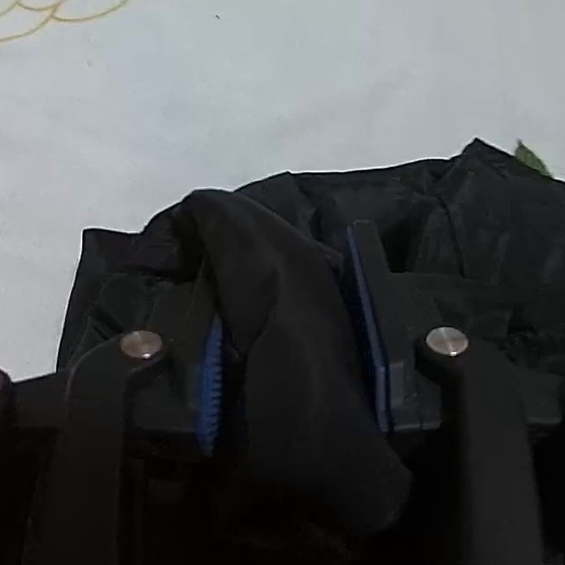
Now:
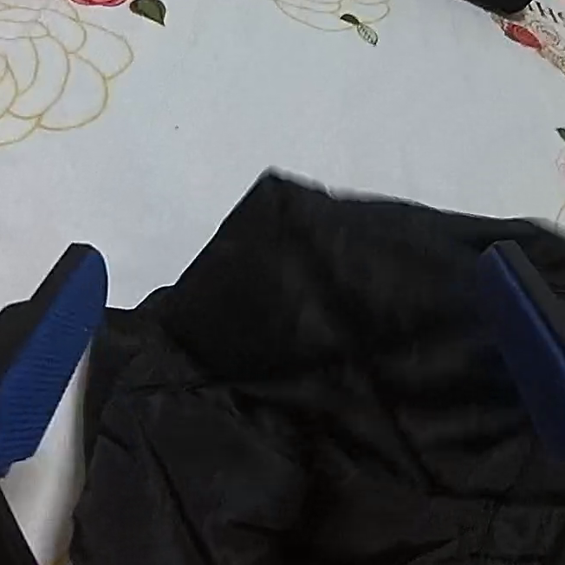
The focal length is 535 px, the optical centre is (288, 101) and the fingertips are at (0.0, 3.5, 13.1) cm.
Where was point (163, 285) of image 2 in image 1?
[167, 207]
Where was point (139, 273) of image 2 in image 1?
[162, 186]
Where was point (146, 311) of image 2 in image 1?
[147, 236]
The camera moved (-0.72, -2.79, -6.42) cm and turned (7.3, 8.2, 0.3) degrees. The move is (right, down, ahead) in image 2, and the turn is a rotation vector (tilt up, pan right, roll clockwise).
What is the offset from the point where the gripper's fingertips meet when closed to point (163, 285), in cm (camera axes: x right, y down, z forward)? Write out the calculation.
Match in image 1: (167, 207)
Lens distortion: too large to triangulate
Depth by eye ≈ 27.6 cm
Right of the camera ≈ -6.9 cm
Down from the camera ≈ 10.1 cm
Offset = (right, down, depth) − fingertips = (-6.9, 10.1, 27.6) − (0.0, 3.5, 13.1) = (-6.9, 6.6, 14.5) cm
Between the fingers? no
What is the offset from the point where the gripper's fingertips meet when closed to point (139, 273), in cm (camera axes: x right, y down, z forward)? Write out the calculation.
Match in image 1: (162, 186)
Lens distortion: too large to triangulate
Depth by eye ≈ 28.3 cm
Right of the camera ≈ -8.4 cm
Down from the camera ≈ 9.7 cm
Offset = (right, down, depth) − fingertips = (-8.4, 9.7, 28.3) − (0.0, 3.5, 13.1) = (-8.4, 6.2, 15.2) cm
Between the fingers? no
